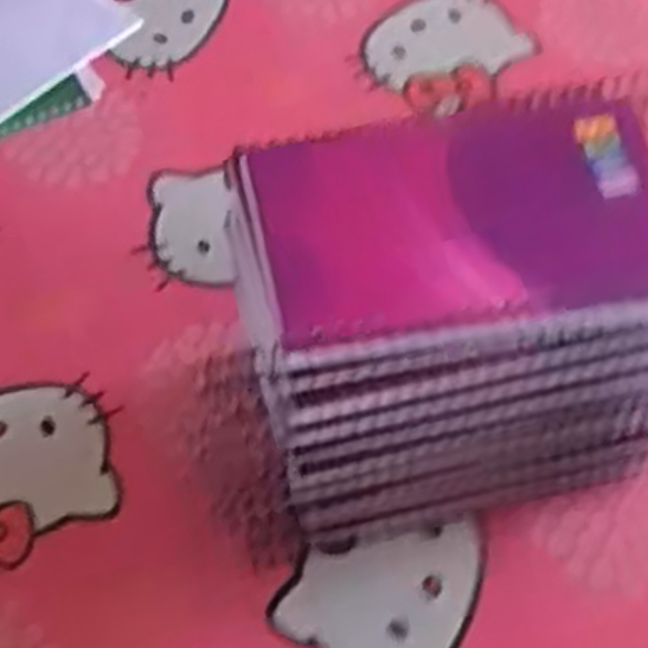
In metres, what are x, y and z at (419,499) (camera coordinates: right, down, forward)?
(0.034, 0.062, 0.442)

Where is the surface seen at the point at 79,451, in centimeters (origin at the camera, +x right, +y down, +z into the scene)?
(-9.4, 4.9, 47.4)

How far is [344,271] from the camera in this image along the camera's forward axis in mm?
375

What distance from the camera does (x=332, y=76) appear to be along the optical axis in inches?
23.42

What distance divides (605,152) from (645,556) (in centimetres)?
14.8

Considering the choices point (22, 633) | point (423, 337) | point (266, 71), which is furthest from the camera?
point (266, 71)

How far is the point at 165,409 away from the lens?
1.587 ft

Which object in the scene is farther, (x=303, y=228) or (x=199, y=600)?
(x=199, y=600)

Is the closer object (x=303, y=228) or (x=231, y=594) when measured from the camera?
(x=303, y=228)

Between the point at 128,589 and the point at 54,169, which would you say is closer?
the point at 128,589

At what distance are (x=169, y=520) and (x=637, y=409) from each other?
0.559ft

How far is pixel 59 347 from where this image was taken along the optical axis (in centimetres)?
49.9

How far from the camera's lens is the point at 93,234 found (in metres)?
0.53

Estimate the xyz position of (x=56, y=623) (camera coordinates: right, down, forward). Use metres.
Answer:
(-0.094, 0.106, 0.433)

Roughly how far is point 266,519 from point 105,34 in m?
0.28

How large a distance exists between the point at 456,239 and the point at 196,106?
9.42 inches

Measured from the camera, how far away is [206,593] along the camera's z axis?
439 mm

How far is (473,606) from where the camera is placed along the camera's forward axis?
436mm

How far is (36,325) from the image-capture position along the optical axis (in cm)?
50.6

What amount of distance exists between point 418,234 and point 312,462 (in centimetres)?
8.2

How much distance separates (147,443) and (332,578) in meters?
0.09

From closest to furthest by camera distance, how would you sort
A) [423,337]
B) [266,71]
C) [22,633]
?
[423,337] < [22,633] < [266,71]

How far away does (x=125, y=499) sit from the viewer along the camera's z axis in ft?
1.50
